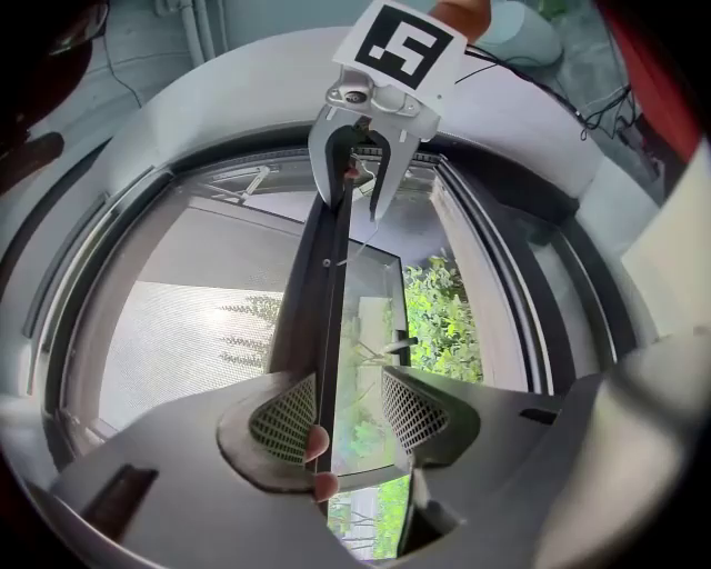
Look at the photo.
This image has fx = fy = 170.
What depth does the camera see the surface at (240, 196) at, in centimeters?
40.8 cm

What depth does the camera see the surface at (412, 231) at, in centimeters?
54.7 cm

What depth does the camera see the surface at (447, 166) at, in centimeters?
29.0 cm

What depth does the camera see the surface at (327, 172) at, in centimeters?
15.6 cm

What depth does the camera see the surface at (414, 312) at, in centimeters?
59.2 cm

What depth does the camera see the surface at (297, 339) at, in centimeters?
11.4 cm

